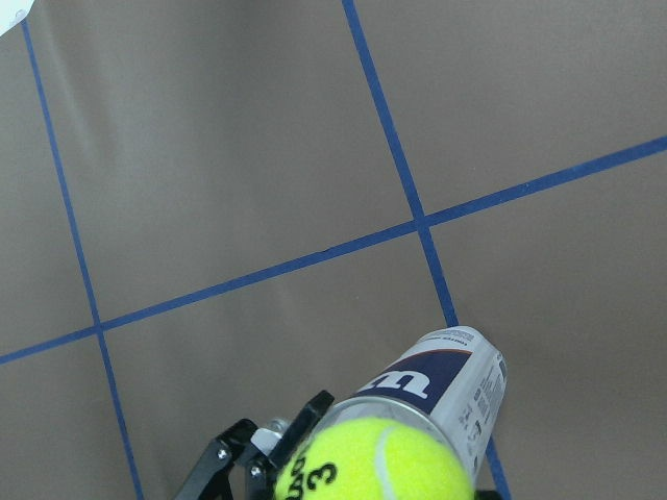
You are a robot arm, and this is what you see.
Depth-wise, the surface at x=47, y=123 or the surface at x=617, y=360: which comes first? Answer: the surface at x=617, y=360
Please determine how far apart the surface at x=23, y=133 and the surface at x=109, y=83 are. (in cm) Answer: 15.6 cm
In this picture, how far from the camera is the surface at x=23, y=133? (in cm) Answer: 60.3 cm
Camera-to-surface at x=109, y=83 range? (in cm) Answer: 54.3 cm
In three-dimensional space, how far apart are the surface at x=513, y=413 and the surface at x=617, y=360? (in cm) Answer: 8.8 cm
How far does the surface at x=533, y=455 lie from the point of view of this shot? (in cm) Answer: 38.1 cm
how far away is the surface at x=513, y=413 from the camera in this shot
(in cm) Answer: 38.6 cm
